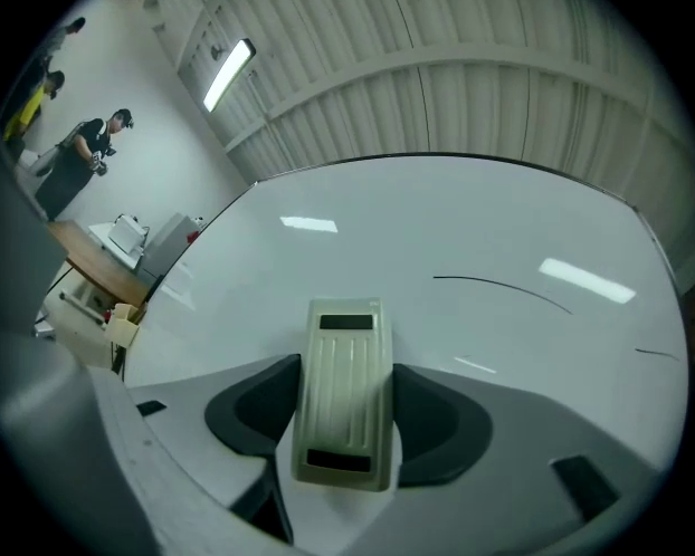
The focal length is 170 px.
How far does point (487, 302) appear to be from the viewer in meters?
0.095

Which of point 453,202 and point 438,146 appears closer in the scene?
point 453,202

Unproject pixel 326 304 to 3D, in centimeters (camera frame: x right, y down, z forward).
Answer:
(-1.3, 1.6, 10.3)

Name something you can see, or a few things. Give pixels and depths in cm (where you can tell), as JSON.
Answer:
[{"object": "ribbed block", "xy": [348, 363], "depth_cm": 8.7}, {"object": "wooden table", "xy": [101, 278]}]

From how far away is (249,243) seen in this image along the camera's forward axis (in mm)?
255

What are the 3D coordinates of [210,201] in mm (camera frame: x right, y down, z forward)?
(-1817, -1011, 1767)

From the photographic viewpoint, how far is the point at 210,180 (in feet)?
5.554

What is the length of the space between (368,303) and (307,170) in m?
0.428

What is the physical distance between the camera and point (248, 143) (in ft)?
5.165

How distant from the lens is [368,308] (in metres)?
0.100

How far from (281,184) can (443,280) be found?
17.68 inches

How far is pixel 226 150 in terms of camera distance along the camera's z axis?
67.89 inches

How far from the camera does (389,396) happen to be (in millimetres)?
76

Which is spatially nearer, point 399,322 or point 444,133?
point 399,322

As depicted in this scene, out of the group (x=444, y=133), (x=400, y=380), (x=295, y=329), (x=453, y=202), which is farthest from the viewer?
(x=444, y=133)

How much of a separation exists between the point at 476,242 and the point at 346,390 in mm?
151

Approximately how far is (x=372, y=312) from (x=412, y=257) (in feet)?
0.224

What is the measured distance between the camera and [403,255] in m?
0.142
